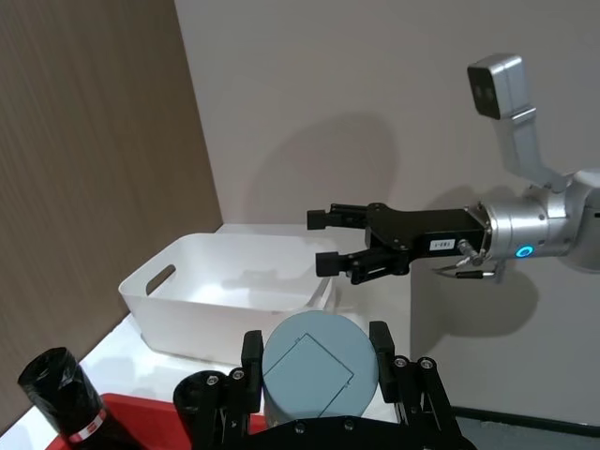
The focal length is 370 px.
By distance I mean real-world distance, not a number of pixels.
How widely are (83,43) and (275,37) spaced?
0.351 m

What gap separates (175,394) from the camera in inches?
11.11

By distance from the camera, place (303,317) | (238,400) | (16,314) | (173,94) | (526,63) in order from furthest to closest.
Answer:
(173,94)
(526,63)
(16,314)
(303,317)
(238,400)

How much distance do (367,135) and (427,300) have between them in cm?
47.3

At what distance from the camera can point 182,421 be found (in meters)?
0.279

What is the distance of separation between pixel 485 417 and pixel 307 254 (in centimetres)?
90.0

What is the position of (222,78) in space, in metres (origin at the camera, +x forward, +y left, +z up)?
(0.818, 0.175, 0.315)

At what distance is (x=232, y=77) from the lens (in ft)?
2.658

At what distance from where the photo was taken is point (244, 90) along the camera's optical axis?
81.6 centimetres

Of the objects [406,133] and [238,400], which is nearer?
[238,400]

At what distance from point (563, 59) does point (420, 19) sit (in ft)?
0.866

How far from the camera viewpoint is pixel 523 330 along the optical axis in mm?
942

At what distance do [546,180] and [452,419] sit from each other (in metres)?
0.240

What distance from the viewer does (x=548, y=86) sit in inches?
26.64

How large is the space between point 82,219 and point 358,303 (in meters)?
0.468

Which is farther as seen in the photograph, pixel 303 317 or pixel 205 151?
pixel 205 151

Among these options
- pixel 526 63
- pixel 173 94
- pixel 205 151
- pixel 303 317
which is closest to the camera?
pixel 303 317

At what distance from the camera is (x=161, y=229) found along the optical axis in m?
0.756

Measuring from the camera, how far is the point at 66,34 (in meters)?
0.541

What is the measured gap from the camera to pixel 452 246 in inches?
12.19

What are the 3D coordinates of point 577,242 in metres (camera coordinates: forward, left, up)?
(0.312, -0.235, -0.019)

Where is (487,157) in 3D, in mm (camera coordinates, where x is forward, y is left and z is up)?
(755, -384, 130)

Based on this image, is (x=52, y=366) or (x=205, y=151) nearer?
(x=52, y=366)
